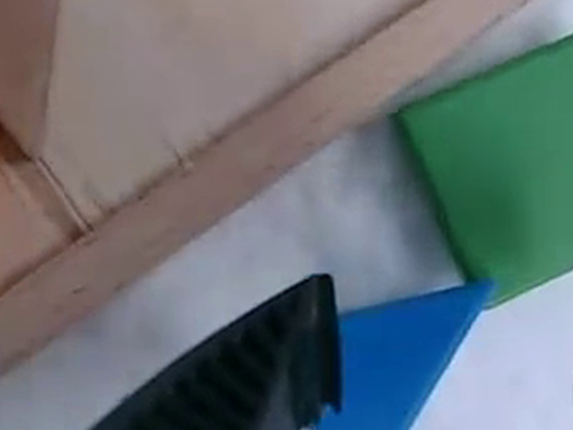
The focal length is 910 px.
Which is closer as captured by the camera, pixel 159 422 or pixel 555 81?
pixel 159 422

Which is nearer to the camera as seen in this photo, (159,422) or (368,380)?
(159,422)

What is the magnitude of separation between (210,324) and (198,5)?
55 mm

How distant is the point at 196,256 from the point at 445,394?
0.049 meters

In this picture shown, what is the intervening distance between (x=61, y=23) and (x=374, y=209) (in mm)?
62

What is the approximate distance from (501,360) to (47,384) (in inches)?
3.01

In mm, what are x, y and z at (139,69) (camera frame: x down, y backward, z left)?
(-25, -159, 25)

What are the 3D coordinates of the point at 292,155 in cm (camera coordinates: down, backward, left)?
(-1.0, -15.3, -0.1)

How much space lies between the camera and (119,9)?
0.527 feet

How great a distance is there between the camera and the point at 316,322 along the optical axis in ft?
0.401

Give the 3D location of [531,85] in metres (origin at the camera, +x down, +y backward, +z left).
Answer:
(-0.021, -0.148, -0.041)

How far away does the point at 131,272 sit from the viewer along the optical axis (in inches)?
5.90

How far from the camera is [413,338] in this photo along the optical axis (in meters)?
0.146

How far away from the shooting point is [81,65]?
15.9 centimetres

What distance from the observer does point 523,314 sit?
157 mm

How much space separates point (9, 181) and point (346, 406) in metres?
0.067

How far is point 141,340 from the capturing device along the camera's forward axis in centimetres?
15.6

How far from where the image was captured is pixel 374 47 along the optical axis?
154 millimetres

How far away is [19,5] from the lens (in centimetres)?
15.2

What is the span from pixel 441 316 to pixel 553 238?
23mm
